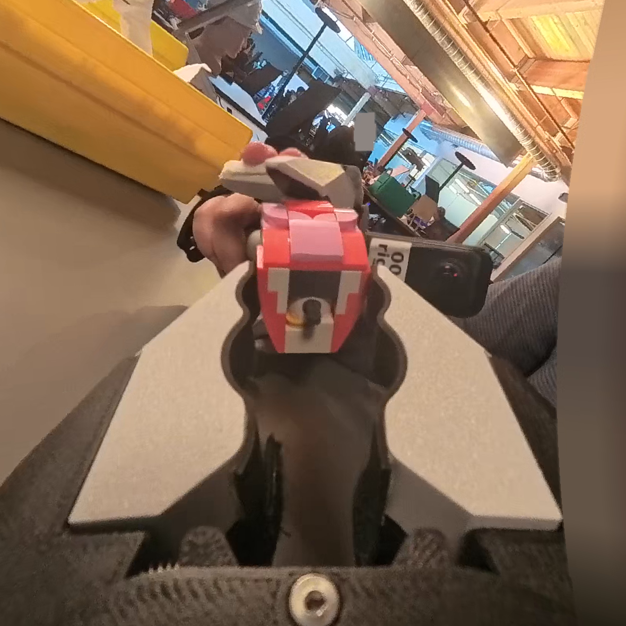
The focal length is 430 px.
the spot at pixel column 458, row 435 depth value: 7.6 cm
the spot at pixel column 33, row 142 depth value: 32.6 cm
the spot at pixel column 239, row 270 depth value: 12.4 cm
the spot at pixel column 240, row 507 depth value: 7.3 cm
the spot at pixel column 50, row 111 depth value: 32.6 cm
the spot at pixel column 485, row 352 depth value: 9.4 cm
